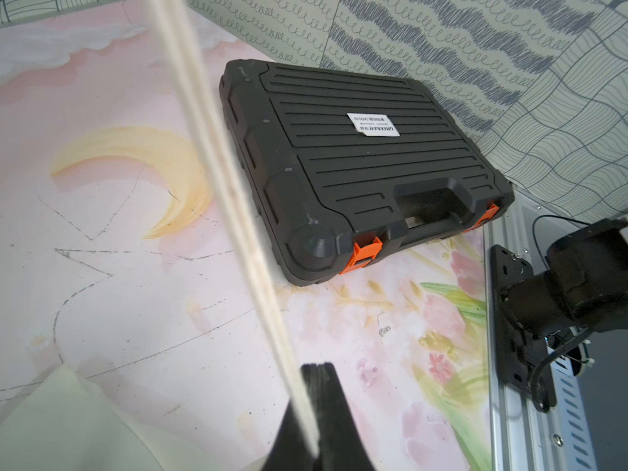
Give me the depth of the black ribbed hard case at (x=353, y=163). [millimeters] Return JSON.
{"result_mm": 295}
Tell me the distance between the camera and pixel (x=411, y=60). [millimeters] Return JSON.
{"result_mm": 481}
Could you estimate how much farther pixel (x=561, y=50) is from the camera than pixel (x=367, y=271) in millimeters? Return JSON.
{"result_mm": 74}
Pixel (x=13, y=67) from the black ribbed hard case at (x=353, y=163), distance in millimeters? Return JSON.
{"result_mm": 406}
How far is pixel (x=455, y=83) from where the picture was taken in millimeters? Return JSON.
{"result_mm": 479}
Range to pixel (x=66, y=329) in millimeters? Return JSON.
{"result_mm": 206}
